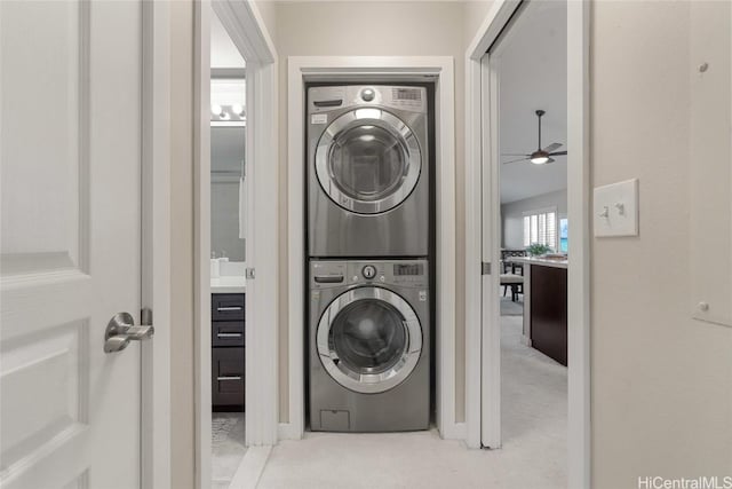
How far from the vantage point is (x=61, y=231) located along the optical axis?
586 millimetres

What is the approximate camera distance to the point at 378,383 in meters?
2.01

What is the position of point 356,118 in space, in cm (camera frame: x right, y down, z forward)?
(-5, -71, 200)

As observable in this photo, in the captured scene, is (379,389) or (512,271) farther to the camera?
(512,271)

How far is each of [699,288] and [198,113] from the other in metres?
1.19

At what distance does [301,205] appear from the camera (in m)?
1.93

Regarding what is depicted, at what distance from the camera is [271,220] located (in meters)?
1.83

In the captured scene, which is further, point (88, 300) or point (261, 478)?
point (261, 478)

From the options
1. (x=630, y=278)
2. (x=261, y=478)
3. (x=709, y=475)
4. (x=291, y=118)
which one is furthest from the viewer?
(x=291, y=118)

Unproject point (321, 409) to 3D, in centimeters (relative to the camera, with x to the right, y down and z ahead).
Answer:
(-25, 94, 202)

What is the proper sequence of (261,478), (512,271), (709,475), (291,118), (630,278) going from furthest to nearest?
(512,271)
(291,118)
(261,478)
(630,278)
(709,475)

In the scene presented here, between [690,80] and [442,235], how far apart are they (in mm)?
1327

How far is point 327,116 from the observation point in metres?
2.01

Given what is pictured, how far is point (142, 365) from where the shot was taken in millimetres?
773

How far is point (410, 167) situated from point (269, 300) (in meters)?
1.06

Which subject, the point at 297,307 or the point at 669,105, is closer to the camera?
the point at 669,105

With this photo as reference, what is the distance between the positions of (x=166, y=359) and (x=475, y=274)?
145cm

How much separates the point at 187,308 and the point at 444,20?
1966 mm

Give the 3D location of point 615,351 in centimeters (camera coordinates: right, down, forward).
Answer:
(58, 25, 83)

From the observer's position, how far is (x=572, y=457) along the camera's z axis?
3.13ft

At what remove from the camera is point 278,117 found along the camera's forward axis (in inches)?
75.7

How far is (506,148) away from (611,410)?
653cm

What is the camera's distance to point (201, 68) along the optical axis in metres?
0.99
